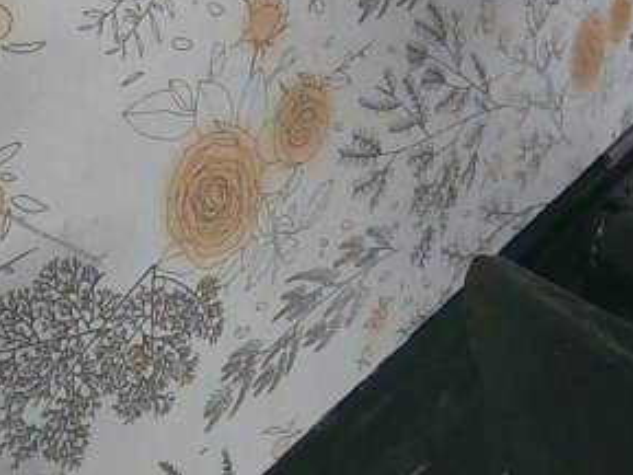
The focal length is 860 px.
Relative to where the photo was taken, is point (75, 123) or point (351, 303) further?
point (351, 303)

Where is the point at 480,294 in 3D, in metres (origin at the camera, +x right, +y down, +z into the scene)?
(0.027, 0.009, 0.149)

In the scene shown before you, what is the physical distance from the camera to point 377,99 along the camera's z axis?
1.003 feet

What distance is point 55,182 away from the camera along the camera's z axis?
20.6 cm

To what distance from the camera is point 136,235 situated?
0.23 meters

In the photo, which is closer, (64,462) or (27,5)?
(27,5)

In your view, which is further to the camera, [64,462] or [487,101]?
[487,101]

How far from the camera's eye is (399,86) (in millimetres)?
314

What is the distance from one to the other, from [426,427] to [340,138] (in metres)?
0.16

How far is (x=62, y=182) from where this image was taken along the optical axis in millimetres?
208

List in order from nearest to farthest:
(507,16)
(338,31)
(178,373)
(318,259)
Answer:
(178,373) < (338,31) < (318,259) < (507,16)

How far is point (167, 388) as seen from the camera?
0.840 ft

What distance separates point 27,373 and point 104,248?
0.04 metres

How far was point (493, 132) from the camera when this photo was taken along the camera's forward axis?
0.38m

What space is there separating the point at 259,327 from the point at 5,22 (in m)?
0.14

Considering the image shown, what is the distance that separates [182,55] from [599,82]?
29.3cm

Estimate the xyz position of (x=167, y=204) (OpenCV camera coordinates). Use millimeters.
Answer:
(-42, -9, 238)

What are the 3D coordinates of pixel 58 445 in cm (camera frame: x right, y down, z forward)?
(-6.9, 5.5, 22.7)

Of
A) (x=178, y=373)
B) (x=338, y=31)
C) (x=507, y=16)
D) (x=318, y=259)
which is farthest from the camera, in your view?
(x=507, y=16)

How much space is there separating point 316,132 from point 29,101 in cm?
11.0

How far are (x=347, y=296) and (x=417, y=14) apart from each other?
0.347 feet

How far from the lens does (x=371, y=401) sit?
35.0 cm

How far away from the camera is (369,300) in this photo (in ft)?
1.09
